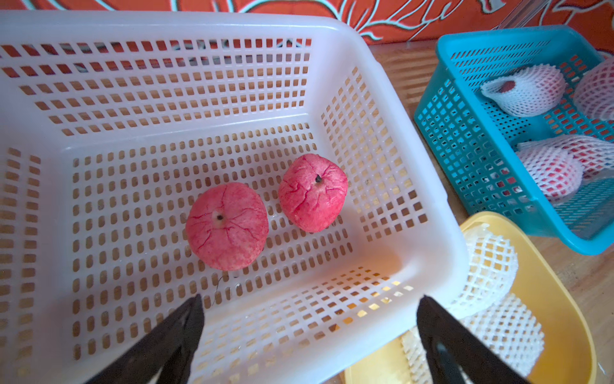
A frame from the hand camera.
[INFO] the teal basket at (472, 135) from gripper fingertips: 279 millimetres
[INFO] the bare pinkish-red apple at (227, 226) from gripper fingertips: 97 millimetres
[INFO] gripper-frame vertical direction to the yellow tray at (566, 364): down
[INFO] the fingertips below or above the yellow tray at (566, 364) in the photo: above
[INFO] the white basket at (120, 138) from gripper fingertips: 261 millimetres
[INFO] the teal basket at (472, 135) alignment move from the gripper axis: 197 millimetres to the right, then 21 millimetres up
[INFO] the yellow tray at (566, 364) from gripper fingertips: 297 millimetres
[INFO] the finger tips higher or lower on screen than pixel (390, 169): lower
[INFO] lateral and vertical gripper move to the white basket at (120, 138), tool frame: 202 millimetres to the left, then 27 millimetres up
